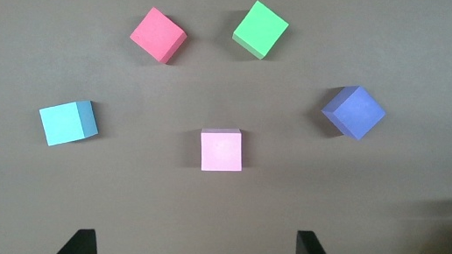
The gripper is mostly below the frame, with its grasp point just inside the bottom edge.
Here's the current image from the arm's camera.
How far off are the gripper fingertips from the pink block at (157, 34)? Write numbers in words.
Forty-one centimetres
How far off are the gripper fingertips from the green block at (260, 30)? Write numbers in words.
Forty-one centimetres
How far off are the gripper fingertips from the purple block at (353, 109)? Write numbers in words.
Forty-three centimetres
